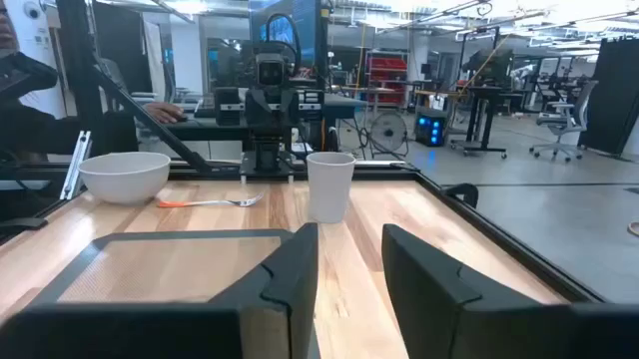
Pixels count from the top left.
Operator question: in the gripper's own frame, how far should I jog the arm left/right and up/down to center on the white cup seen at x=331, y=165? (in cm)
0.8 cm right, then 10.0 cm down
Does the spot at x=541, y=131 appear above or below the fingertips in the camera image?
above
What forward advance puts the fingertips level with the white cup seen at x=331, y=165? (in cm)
39.2 cm
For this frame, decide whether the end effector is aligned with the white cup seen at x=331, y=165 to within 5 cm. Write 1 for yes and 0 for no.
0
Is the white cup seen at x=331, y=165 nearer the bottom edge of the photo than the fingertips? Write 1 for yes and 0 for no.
0
